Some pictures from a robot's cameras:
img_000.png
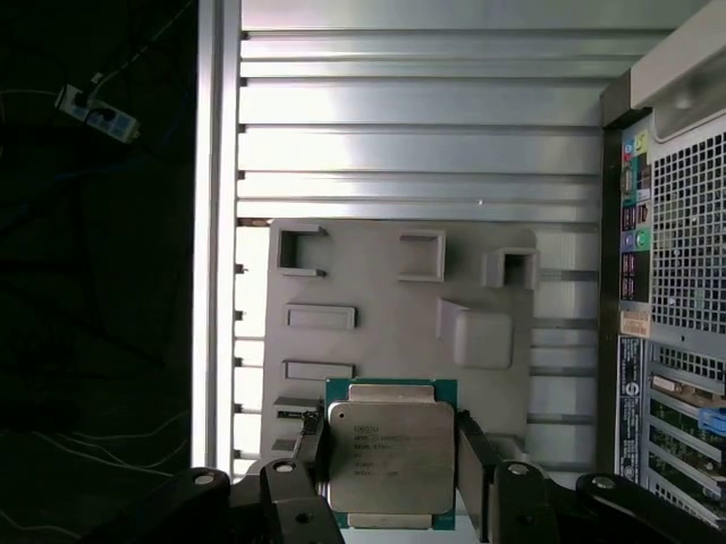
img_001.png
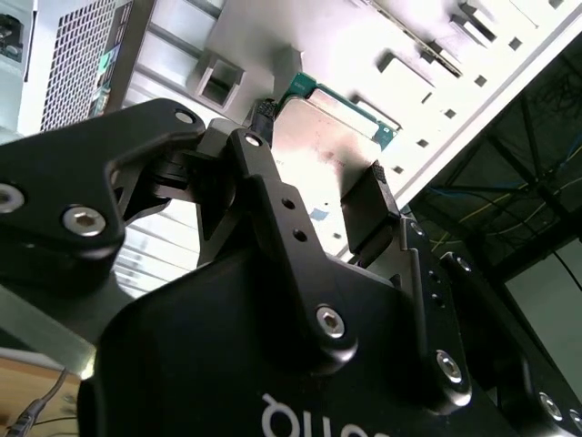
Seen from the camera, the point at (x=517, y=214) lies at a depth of 1524 mm.
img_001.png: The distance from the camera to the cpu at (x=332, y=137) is 142 mm.
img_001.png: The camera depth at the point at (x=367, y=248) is 138 mm.
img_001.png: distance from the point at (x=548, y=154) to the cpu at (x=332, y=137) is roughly 1562 mm
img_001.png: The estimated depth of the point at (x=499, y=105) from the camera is 365 mm.
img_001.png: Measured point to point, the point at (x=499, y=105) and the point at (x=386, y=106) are 121 mm apart.
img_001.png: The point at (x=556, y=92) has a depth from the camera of 1204 mm.
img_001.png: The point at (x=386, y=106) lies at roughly 354 mm from the camera.
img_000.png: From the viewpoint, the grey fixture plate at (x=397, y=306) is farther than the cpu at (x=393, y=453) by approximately 219 mm.
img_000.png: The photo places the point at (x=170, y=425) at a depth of 1240 mm.
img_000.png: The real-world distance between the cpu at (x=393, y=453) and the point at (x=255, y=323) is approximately 255 mm.
